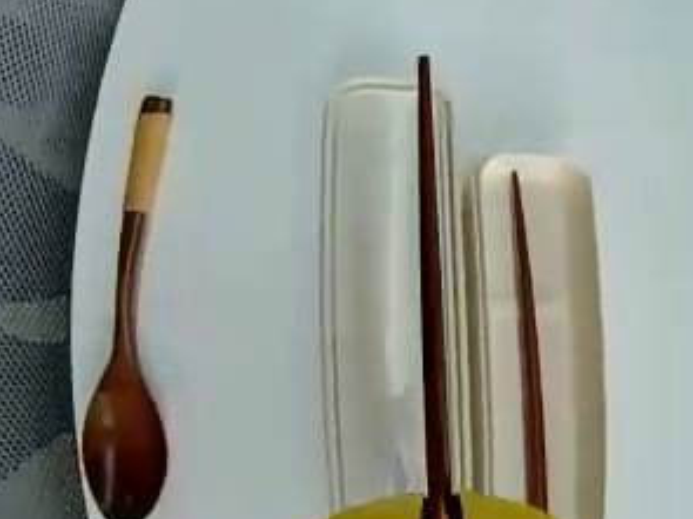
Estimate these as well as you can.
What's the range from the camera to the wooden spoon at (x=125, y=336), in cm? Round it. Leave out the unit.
19
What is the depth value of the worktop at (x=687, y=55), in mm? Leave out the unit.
234
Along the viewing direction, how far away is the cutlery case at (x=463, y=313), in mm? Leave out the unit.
204
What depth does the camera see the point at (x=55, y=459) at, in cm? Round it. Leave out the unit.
21
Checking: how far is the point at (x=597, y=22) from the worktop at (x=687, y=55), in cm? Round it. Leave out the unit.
7
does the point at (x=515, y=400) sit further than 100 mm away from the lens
yes
